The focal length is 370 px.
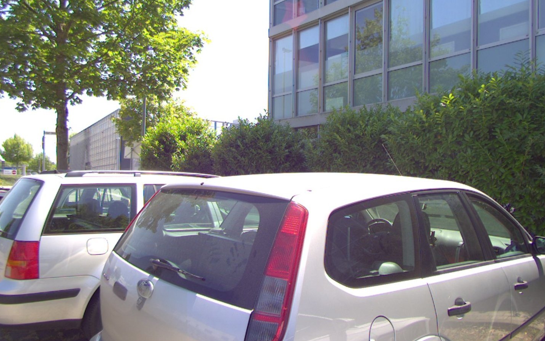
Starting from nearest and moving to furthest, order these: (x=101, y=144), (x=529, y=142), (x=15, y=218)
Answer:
(x=15, y=218), (x=529, y=142), (x=101, y=144)

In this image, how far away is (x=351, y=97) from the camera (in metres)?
12.6

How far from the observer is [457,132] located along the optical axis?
20.9 ft

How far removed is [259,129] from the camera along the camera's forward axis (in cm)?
983

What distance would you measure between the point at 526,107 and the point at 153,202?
5891mm

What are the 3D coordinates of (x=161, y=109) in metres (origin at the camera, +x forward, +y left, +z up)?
(19.26, 5.82, 3.08)

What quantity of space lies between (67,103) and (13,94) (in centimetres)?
319

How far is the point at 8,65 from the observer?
7.71m

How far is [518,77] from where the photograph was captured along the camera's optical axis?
6.22 m

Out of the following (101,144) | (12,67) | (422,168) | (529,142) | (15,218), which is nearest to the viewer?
(15,218)

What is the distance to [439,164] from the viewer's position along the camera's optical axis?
20.9 feet

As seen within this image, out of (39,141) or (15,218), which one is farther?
(39,141)

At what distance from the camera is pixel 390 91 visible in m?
11.7

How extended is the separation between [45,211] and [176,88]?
8.17 m

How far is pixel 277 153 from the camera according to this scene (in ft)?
31.6

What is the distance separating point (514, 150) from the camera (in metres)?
5.85

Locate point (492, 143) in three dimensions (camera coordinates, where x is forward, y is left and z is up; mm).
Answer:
(5956, -3288, 387)

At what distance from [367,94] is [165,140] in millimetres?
6931

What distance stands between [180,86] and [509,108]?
25.5 feet

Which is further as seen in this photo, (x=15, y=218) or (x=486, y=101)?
(x=486, y=101)

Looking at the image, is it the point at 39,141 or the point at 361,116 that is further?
the point at 39,141

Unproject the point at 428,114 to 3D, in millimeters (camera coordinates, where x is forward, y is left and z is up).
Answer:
(6684, -2645, 909)

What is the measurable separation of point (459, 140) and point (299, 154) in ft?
14.7
